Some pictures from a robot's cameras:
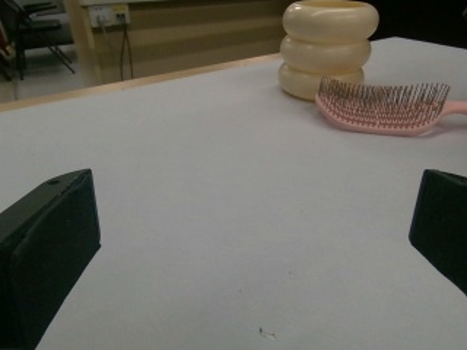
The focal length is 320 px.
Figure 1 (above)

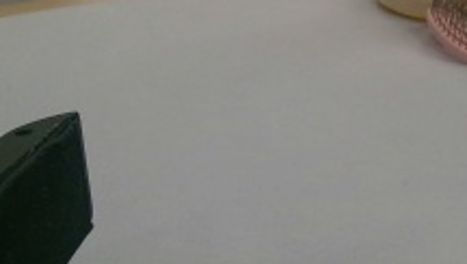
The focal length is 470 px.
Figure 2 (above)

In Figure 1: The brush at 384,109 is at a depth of 12.7in.
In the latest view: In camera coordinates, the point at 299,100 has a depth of 10.7in.
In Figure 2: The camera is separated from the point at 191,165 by 9.0in.
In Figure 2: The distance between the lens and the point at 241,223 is 7.6in.
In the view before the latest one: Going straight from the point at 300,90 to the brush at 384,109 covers 3.8in.
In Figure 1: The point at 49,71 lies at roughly 111.1in from the camera.
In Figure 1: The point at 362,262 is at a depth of 7.2in.
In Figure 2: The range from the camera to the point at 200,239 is 7.4in.
